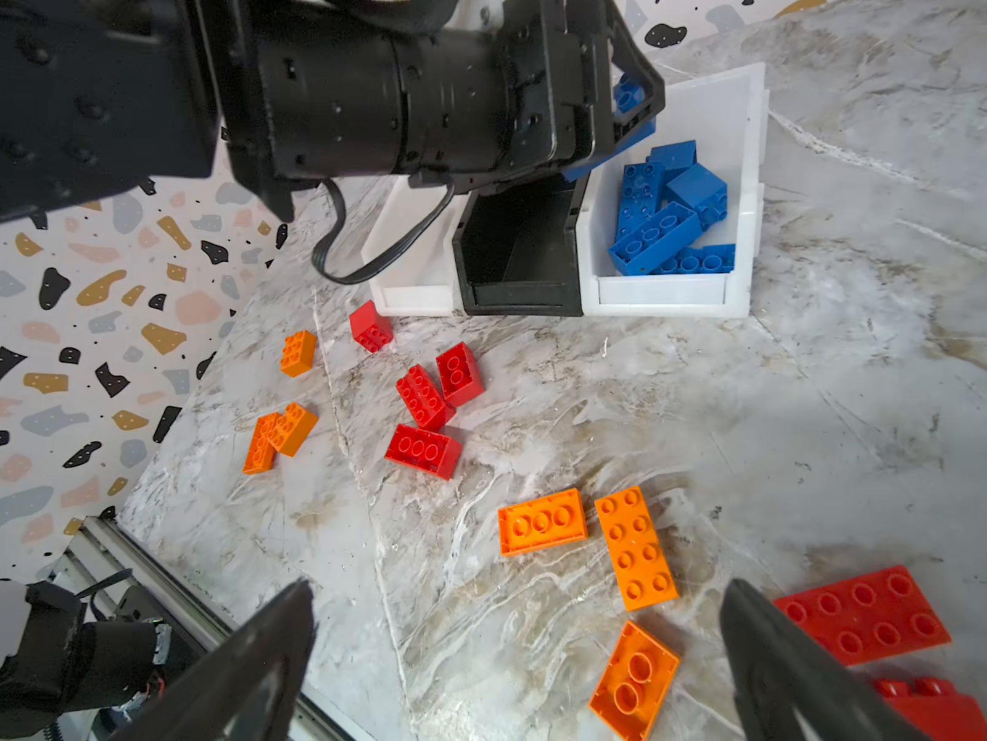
Considering true physical size, which is larger: the white bin located at (718, 106) or the orange plate located at (541, 523)?
The white bin
Is the white bin located at (718, 106) at a smaller or larger distance from the camera than the red lego located at (870, 619)? Say closer or farther.
Farther
Versus the white bin located at (718, 106), is the orange plate located at (541, 523) further right or further left in the image?
Left
To bring the red lego located at (870, 619) to the orange plate located at (541, 523), is the motion to the right or to the left in the image?
Left
